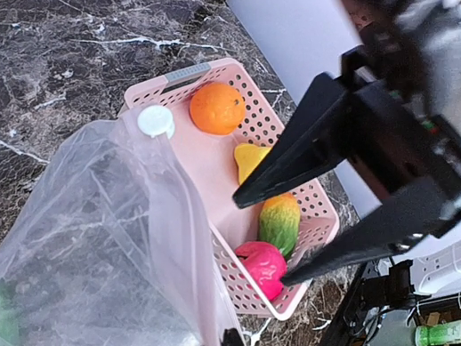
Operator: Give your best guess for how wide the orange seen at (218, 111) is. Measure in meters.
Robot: Approximately 0.073 m.
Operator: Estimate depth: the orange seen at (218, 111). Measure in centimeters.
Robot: Approximately 39.4 cm.
